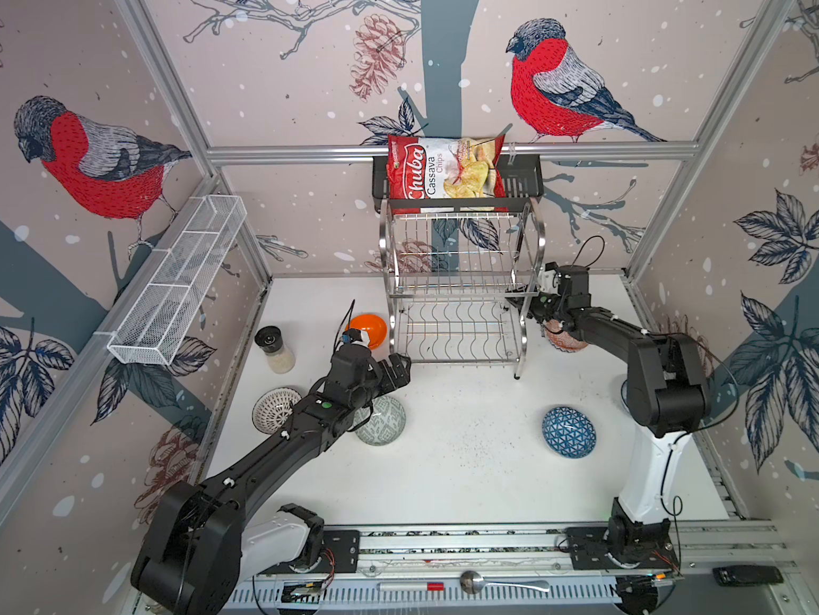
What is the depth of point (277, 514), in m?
0.627
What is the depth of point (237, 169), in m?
1.016
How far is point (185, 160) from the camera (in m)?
0.915
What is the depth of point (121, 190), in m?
0.732
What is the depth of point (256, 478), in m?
0.470
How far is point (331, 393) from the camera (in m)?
0.659
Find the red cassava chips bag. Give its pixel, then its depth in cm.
(420, 167), 90.8 cm
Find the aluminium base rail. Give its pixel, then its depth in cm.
(467, 565), 73.1 cm
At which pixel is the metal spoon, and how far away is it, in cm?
(471, 582), 68.9 cm
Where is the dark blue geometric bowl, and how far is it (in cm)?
(565, 430), 89.7 cm
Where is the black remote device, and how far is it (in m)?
(735, 574), 0.682 m
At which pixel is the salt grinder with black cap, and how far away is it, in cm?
(270, 339), 94.8 cm
